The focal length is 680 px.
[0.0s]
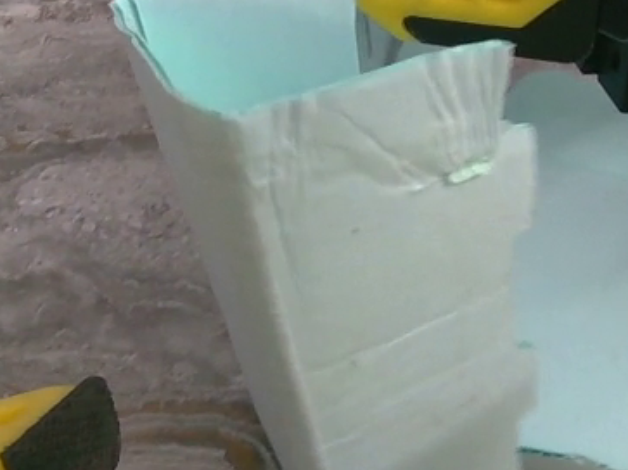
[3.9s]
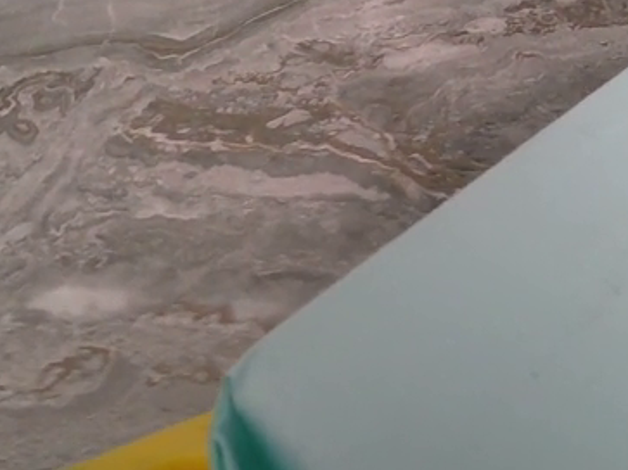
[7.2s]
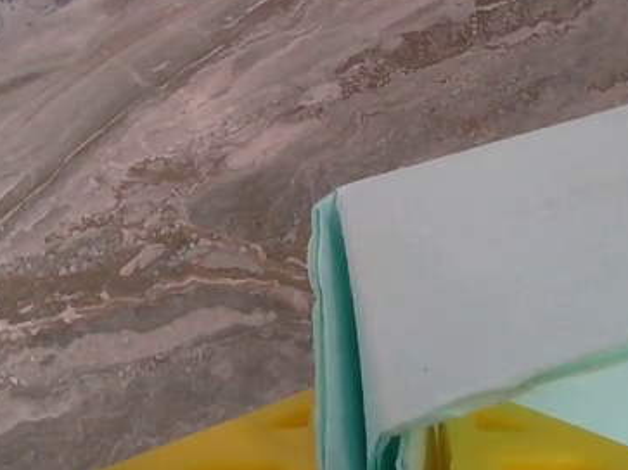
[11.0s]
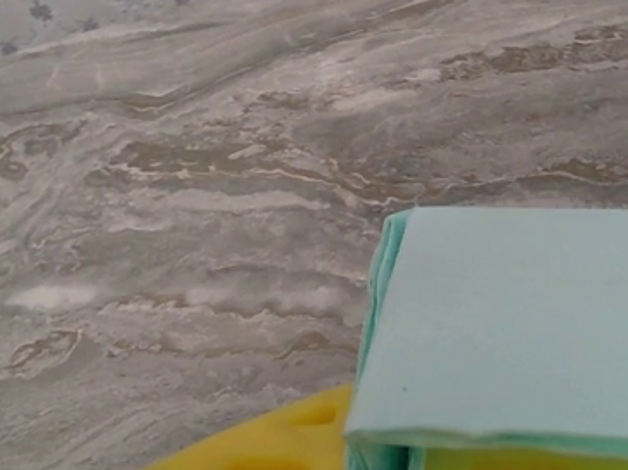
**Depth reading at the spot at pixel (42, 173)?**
318 mm

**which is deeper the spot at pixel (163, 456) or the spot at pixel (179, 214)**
the spot at pixel (179, 214)

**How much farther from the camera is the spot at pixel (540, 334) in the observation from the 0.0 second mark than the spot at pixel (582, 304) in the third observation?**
139 mm

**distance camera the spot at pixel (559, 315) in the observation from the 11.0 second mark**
62 mm

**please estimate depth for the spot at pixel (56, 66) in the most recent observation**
409 mm

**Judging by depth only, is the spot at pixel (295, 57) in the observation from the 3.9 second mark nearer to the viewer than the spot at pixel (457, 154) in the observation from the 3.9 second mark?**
no

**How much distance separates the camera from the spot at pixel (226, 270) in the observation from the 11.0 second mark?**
243 mm

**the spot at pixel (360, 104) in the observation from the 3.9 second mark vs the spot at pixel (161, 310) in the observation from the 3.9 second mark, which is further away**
the spot at pixel (360, 104) in the observation from the 3.9 second mark

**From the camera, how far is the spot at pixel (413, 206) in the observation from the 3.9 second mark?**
218 mm

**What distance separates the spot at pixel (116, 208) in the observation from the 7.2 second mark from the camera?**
262 mm

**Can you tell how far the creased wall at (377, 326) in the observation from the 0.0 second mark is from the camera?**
101 mm

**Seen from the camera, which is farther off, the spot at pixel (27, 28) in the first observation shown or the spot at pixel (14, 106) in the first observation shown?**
the spot at pixel (27, 28) in the first observation shown

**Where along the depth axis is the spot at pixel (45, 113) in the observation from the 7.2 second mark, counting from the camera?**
318 mm

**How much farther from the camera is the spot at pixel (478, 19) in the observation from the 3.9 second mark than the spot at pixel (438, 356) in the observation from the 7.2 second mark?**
214 mm

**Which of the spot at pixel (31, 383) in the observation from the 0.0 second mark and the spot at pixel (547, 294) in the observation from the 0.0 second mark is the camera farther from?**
the spot at pixel (547, 294) in the observation from the 0.0 second mark

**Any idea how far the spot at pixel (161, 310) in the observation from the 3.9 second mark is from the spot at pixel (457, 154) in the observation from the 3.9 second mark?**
108 mm

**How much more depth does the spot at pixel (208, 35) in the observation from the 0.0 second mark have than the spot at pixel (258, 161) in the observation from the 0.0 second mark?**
27 mm

